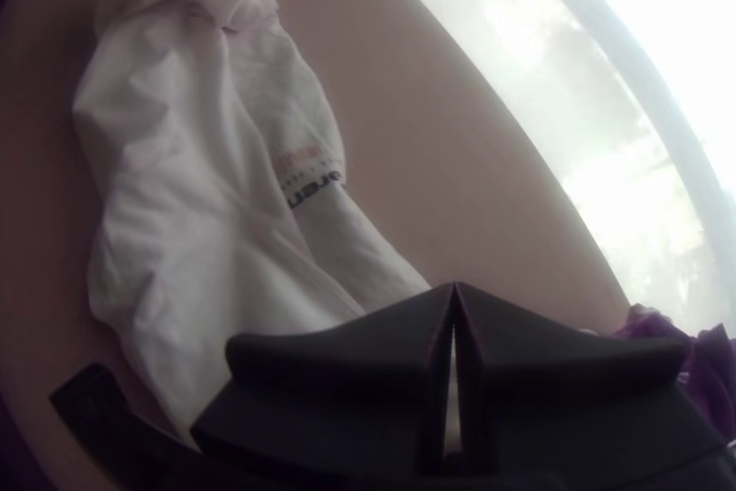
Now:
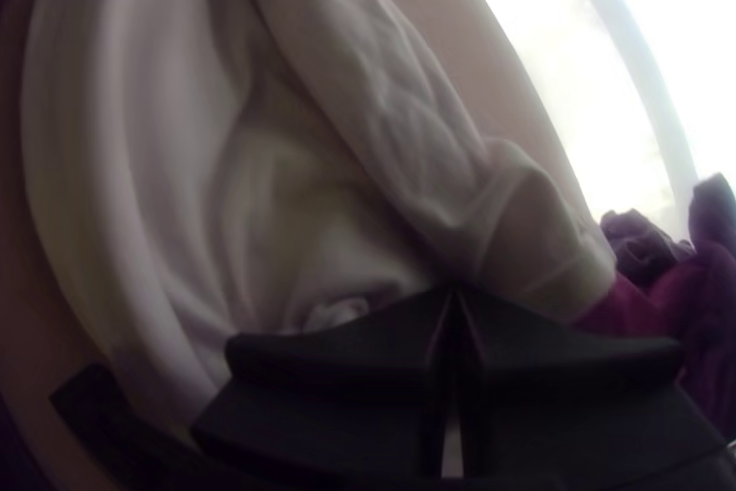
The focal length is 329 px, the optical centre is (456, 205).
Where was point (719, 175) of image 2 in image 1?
[717, 327]
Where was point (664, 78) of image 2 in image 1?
[687, 131]
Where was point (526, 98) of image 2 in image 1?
[548, 205]
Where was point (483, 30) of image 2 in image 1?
[496, 145]
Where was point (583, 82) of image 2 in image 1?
[607, 149]
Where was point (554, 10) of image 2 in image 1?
[567, 76]
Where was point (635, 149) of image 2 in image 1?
[665, 207]
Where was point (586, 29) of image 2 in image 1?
[603, 91]
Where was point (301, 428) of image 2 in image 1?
on the gripper
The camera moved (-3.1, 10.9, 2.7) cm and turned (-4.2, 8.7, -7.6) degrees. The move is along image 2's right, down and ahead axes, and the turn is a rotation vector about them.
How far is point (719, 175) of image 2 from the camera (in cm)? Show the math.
Match in image 1: (717, 327)
Lens distortion: too large to triangulate
Depth: about 16.0 cm
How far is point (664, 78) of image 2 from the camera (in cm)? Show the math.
Match in image 1: (687, 131)
Lens distortion: too large to triangulate
Depth: about 45.2 cm
